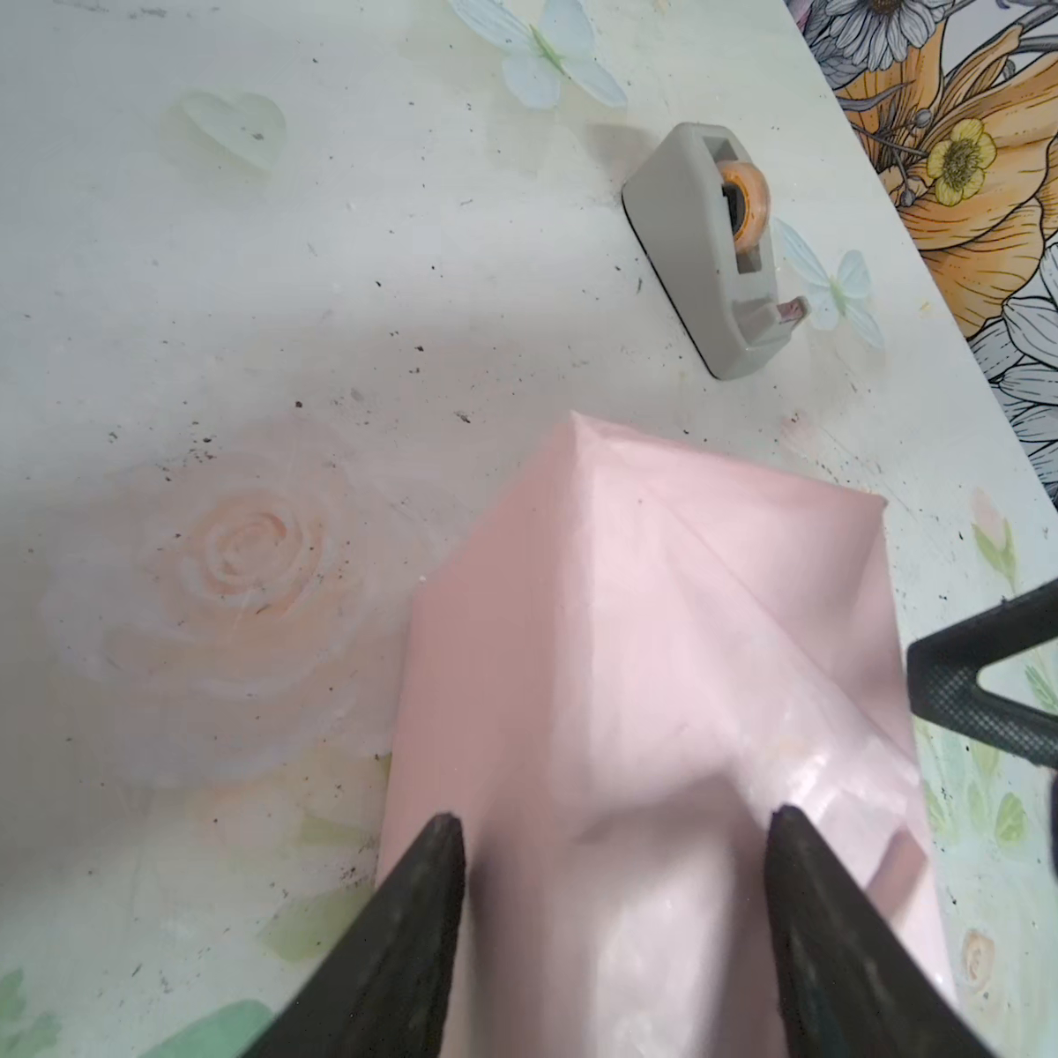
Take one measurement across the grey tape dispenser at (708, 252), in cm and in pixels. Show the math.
Physical size ~ 6.3 cm
Endpoints: (658, 279), (769, 220)
Size in the image = sqrt((769 - 658)**2 + (279 - 220)**2) = 126 px
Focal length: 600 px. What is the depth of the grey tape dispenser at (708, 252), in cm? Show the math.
Distance from the camera = focal length * physical size / size in the image = 600 * 6.3 / 126 = 30.0 cm
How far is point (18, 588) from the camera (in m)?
0.15
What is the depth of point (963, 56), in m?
0.53
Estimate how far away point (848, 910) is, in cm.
7.1
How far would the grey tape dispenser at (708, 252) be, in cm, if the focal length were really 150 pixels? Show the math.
Distance from the camera = focal length * physical size / size in the image = 150 * 6.3 / 126 = 7.5 cm
